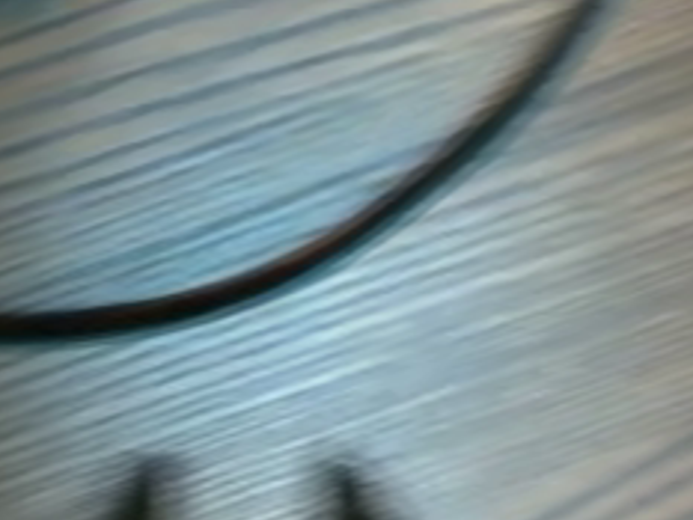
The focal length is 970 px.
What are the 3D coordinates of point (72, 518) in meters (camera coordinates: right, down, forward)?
(-0.053, 0.050, 0.189)

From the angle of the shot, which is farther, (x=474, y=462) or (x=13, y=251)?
(x=474, y=462)

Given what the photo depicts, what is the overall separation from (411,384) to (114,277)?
0.207ft

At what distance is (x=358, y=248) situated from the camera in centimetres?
17.1

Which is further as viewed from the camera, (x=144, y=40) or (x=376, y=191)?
(x=376, y=191)

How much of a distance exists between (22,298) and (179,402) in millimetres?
37

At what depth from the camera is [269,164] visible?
15.7cm

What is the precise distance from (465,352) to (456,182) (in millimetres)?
38

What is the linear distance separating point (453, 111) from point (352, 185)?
0.068ft

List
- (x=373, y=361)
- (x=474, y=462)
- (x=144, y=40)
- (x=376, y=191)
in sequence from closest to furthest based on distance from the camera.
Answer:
(x=144, y=40) → (x=376, y=191) → (x=373, y=361) → (x=474, y=462)

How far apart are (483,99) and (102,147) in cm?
6.3

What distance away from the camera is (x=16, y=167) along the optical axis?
146 millimetres

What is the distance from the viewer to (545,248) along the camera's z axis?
7.16 inches

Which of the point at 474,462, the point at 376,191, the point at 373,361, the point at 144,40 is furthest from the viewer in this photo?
the point at 474,462

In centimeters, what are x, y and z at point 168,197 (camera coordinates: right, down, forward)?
(-2.9, -1.0, 15.6)

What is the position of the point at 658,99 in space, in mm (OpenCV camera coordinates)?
(53, -28, 170)

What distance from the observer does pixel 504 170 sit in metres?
0.17

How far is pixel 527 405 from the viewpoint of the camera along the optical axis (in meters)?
0.20

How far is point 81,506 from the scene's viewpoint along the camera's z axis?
0.617 feet

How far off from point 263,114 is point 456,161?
0.04 metres

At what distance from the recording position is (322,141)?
15.8 cm

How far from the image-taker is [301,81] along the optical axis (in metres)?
0.15

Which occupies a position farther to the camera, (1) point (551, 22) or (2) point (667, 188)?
(2) point (667, 188)
